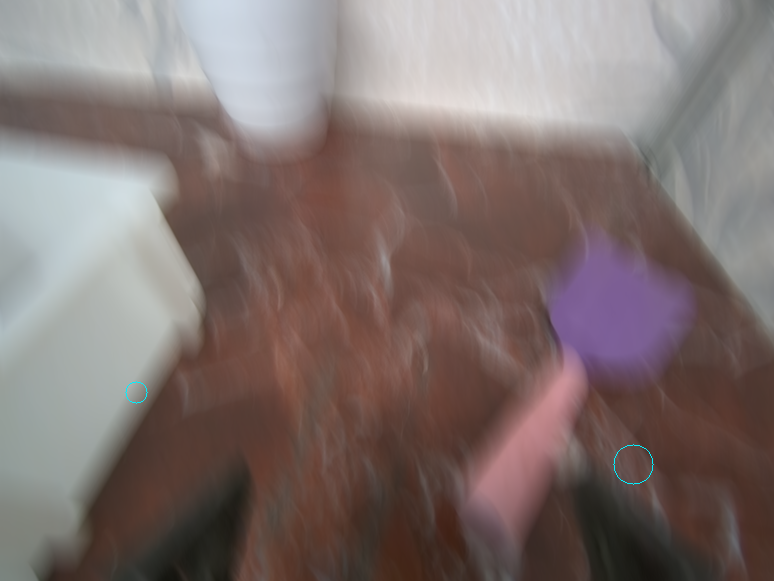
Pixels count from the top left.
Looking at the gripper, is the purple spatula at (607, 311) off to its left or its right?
right
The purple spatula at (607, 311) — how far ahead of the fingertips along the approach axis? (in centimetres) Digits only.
12
